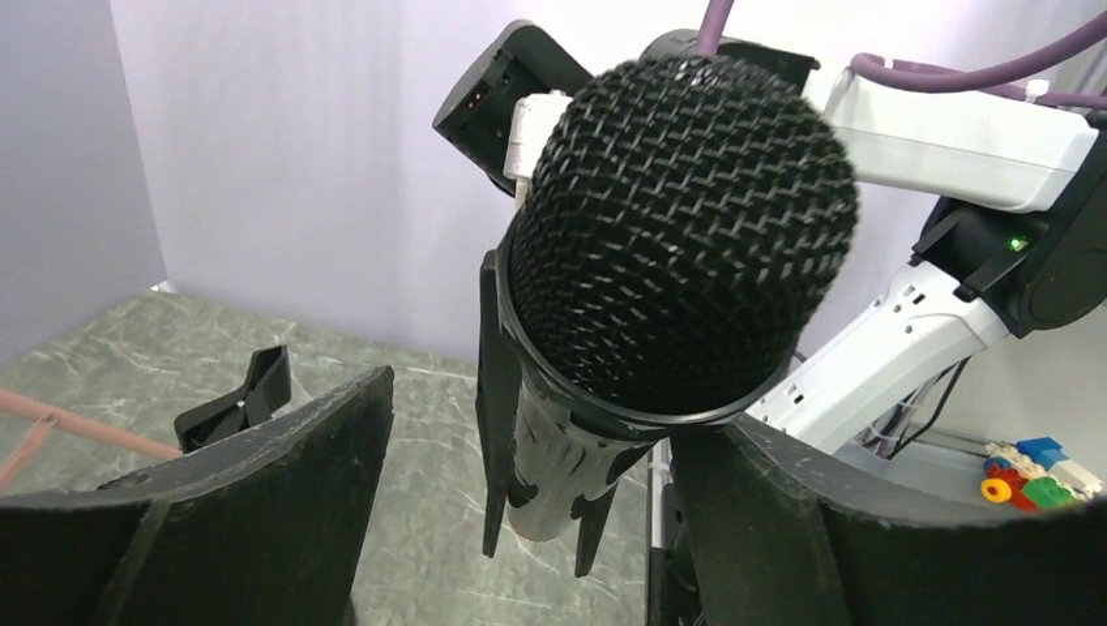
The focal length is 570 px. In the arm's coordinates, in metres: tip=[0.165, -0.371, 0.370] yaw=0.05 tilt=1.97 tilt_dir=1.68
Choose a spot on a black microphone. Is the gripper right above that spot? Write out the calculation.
Black microphone: at (674, 247)
Spot straight below the gripper: below the image
Offset right in the image ≈ 0.012 m
Offset up in the image ≈ -0.063 m (as if seen from straight overhead; perspective puts the point's pixel above the landing spot)
Image right, in the arm's axes = (cos(yaw), sin(yaw)) = (cos(0.05), sin(0.05)) = (0.999, 0.050)
Image up, in the arm's axes = (-sin(yaw), cos(yaw)) = (-0.050, 0.999)
Move = offset right × image right + offset up × image up = 0.012 × (0.999, 0.050) + (-0.063) × (-0.050, 0.999) = (0.015, -0.062) m
Goal = tip + move = (0.165, -0.371) + (0.015, -0.062) = (0.180, -0.433) m
Distance to move = √(0.015² + (-0.062)²) = 0.064 m
Lined up (within 0.02 m)? 0.064 ≥ 0.02, so no
